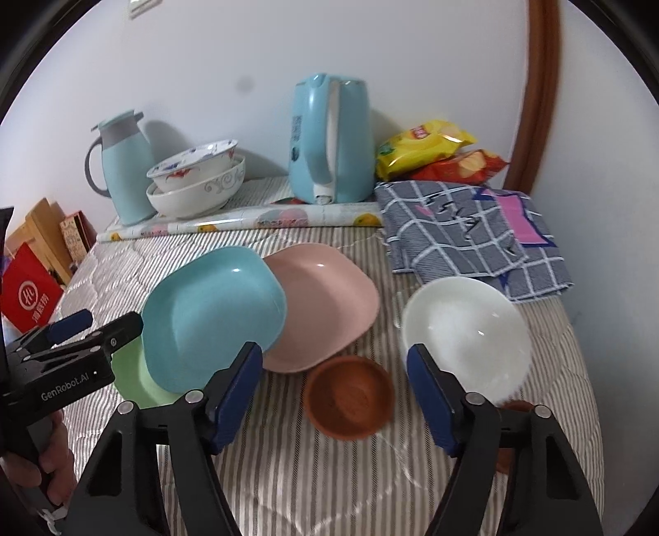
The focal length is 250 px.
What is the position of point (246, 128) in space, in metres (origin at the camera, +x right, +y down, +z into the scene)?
(-0.178, -0.307, 0.420)

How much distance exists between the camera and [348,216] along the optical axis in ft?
1.131

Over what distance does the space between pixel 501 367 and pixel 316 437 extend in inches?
6.77

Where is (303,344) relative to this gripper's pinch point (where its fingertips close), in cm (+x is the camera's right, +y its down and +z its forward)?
(-3.2, 2.6, 11.4)

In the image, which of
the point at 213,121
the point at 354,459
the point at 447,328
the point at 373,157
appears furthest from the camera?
the point at 213,121

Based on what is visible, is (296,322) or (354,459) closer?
(354,459)

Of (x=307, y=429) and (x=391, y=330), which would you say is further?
(x=391, y=330)

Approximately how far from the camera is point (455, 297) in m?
0.221

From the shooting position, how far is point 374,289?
0.248m

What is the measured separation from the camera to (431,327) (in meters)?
0.219

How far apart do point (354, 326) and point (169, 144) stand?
0.551 meters

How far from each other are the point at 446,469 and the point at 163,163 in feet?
2.062

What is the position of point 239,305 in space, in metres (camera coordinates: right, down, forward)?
(-0.090, 0.023, 0.226)

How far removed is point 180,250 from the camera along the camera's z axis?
34.6 cm

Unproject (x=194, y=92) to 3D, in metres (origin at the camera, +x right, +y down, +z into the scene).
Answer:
(-0.282, -0.378, 0.347)

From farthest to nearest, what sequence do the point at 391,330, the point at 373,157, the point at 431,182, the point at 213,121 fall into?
the point at 213,121 > the point at 373,157 > the point at 431,182 > the point at 391,330

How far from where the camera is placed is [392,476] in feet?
0.513

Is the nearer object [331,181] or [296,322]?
[296,322]

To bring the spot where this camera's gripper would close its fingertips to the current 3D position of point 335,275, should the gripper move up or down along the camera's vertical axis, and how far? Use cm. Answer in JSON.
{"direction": "up", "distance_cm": 4.2}

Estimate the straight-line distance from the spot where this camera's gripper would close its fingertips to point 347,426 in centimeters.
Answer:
9.2

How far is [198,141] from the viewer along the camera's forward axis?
42.6 cm

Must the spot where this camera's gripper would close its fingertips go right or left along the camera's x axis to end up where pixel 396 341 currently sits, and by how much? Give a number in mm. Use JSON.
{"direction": "right", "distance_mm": 61}

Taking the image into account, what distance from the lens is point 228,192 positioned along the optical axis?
37.3cm

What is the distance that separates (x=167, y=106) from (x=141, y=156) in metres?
0.127

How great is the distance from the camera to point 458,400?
72 mm

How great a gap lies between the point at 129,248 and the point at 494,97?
0.789m

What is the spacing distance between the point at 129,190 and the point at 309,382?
499 mm
